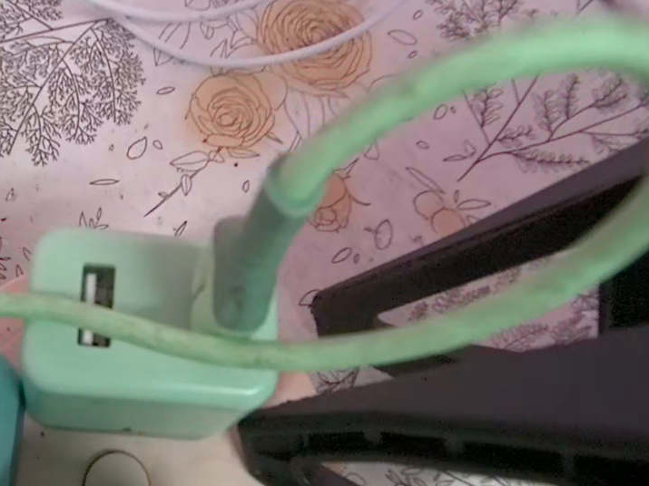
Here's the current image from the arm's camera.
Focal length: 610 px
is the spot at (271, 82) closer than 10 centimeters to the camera no
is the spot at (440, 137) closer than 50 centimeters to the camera yes
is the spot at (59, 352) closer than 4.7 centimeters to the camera no
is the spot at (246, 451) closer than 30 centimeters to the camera yes
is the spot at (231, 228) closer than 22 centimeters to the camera yes
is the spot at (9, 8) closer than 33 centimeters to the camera yes
